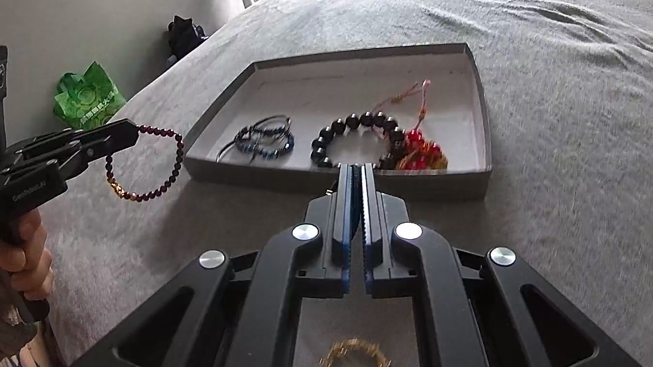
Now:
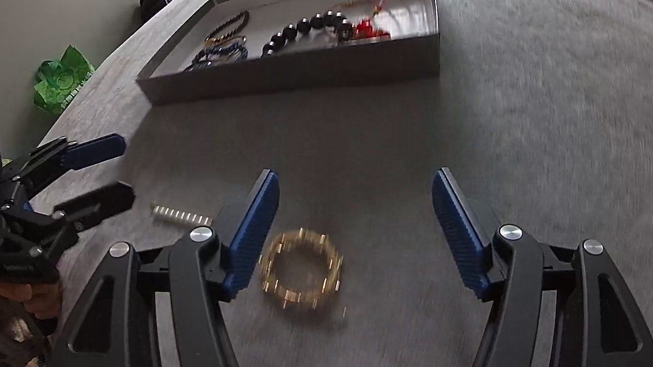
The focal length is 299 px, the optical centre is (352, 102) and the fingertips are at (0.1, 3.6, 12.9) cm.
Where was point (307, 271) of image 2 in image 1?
out of view
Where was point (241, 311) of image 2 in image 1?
out of view
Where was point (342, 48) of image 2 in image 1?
[401, 175]
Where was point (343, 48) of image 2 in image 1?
[401, 175]
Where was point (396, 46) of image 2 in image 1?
[451, 178]
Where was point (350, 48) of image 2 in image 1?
[408, 176]
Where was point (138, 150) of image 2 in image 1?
[180, 223]
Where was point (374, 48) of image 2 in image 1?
[431, 178]
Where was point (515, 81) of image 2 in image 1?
[550, 210]
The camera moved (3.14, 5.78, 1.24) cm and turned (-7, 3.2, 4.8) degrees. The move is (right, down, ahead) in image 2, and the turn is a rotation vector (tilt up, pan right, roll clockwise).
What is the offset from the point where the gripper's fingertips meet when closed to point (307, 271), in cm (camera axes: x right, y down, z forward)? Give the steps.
Match in image 1: out of view, so can't triangulate
Estimated depth ≈ 12.4 cm
Right of the camera ≈ -2.2 cm
Down from the camera ≈ 8.0 cm
Offset = (right, down, depth) - fingertips = (-2.2, 8.0, 12.4) - (0.1, 3.6, 12.9) = (-2.3, 4.4, -0.5) cm
Is that point where the fingertips would close? no
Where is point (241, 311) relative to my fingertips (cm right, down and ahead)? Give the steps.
Match in image 1: out of view, so can't triangulate
Estimated depth ≈ 11.1 cm
Right of the camera ≈ -5.4 cm
Down from the camera ≈ 10.1 cm
Offset = (right, down, depth) - fingertips = (-5.4, 10.1, 11.1) - (0.1, 3.6, 12.9) = (-5.5, 6.5, -1.8) cm
Is that point where the fingertips would close? no
